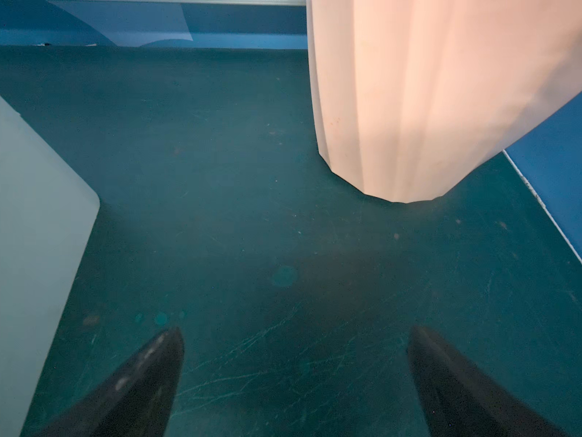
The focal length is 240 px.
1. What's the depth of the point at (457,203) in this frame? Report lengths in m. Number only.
0.22
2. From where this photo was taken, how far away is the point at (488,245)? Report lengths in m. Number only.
0.20
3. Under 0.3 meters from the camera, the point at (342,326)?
Yes
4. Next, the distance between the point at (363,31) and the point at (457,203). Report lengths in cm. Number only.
18
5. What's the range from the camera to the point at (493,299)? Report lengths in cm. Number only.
18
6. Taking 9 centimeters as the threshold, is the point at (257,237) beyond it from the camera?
Yes
